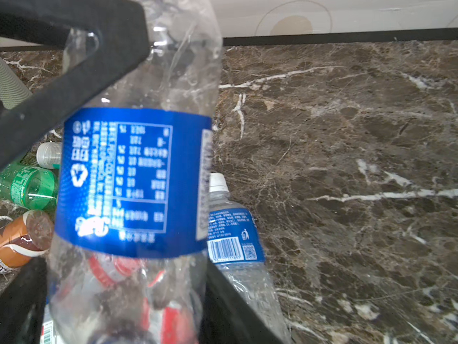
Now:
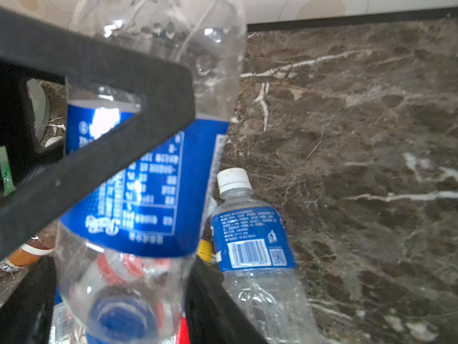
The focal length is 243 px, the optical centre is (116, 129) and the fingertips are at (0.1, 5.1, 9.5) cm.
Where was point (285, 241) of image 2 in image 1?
[256, 238]
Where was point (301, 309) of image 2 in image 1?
[269, 296]
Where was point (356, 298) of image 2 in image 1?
[315, 286]
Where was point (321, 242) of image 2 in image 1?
[288, 238]
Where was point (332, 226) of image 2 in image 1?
[297, 224]
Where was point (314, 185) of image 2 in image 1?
[283, 188]
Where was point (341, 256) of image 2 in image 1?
[304, 250]
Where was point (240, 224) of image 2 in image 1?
[218, 224]
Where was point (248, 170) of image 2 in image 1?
[226, 175]
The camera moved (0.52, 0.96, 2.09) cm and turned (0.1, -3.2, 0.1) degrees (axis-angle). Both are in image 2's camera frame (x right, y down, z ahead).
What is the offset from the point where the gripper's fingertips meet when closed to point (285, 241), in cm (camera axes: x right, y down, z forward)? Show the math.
In image 1: (256, 238)
Lens distortion: small
With the camera's turn undone = (256, 238) rotated by (-0.1, 3.2, -0.1) degrees = (275, 242)
Shift in x = 275 − 285 = -10 px
Pixels from centre = 275 − 116 = 159 px
Depth = (focal length × move right − pixels from centre × move ahead) / shift = (243 × 0.52 − 159 × 2.09) / (-10) = (126.36 − 332.31) / (-10) = -205.95 / (-10) = 20.6 cm
Right of the camera ≈ 14.3 cm
Down from the camera ≈ 8.9 cm
Offset = (right, down, depth) − fingertips = (14.3, 8.9, 20.6) − (0.1, 5.1, 9.5) = (14.2, 3.8, 11.1) cm
Is that point where the fingertips would close? no
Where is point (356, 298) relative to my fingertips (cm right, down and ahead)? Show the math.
In image 1: (315, 286)
Lens distortion: small
With the camera's turn undone = (315, 286) rotated by (-0.1, 3.2, -0.1) degrees = (339, 294)
Shift in x = 339 − 356 = -17 px
Pixels from centre = 339 − 116 = 223 px
Depth = (focal length × move right − pixels from centre × move ahead) / shift = (243 × 0.52 − 223 × 2.09) / (-17) = (126.36 − 466.07) / (-17) = -339.71 / (-17) = 20.0 cm
Right of the camera ≈ 19.8 cm
Down from the camera ≈ 13.0 cm
Offset = (right, down, depth) − fingertips = (19.8, 13.0, 20.0) − (0.1, 5.1, 9.5) = (19.7, 7.9, 10.5) cm
Is that point where the fingertips would close? no
